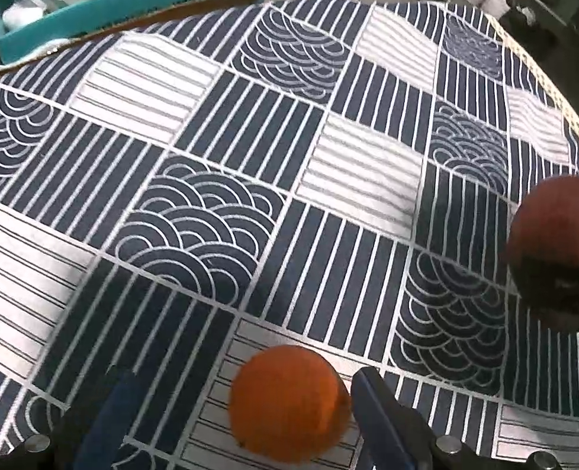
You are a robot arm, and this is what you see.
Prompt: Depth reading at the spot at (482, 60), in metres? A rough figure will do.
Response: 0.30

Prompt: please estimate depth for the spot at (441, 12)
Measure in metres. A rough figure will do.
Response: 0.31

Prompt: Can you see whether the spot at (66, 374) or the spot at (363, 138) is farther from the camera?
Response: spot at (363, 138)

Prompt: Which is closer to the camera if you compare the spot at (337, 396) and the spot at (280, 50)?
Response: spot at (337, 396)

Prompt: The spot at (430, 299) is how far from the camera, in metres? A rough figure will do.
Response: 0.19

Prompt: Tell me how far it is between the spot at (280, 50) and the spot at (337, 396). Measure in metres. A rough figure will do.
Response: 0.22

Prompt: Based on this photo, what's the distance between the spot at (482, 60) and the spot at (363, 138), in metres? A rough figure will do.
Response: 0.21

